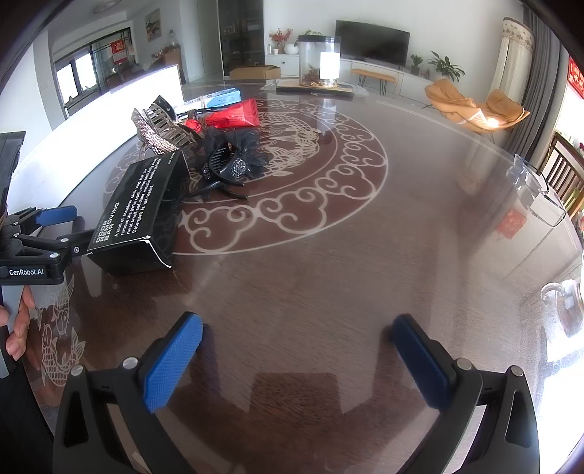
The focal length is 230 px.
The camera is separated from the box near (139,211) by twelve centimetres.
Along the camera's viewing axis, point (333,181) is nineteen centimetres out.
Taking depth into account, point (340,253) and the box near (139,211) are thirteen centimetres apart.
